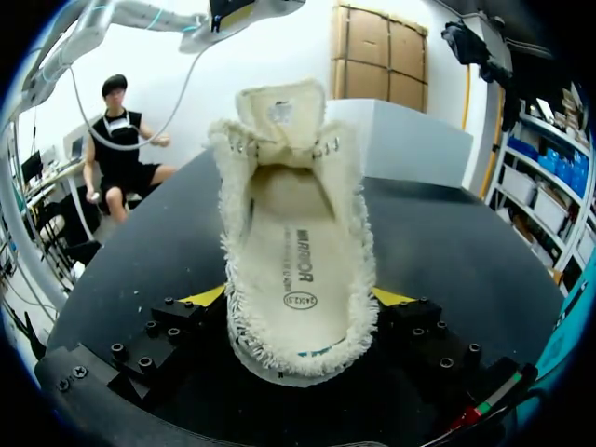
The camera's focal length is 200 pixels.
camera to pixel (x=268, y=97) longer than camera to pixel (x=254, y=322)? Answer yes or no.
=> yes
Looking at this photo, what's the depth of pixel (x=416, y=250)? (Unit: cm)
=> 17.0 cm or so.
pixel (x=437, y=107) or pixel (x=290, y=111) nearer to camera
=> Pixel (x=290, y=111), I think.
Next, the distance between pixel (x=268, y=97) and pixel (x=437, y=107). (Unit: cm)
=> Around 170.0 cm, point to point.
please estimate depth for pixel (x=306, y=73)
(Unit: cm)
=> Maybe 115.5 cm.
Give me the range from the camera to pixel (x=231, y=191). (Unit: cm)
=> Somewhere near 10.2 cm.
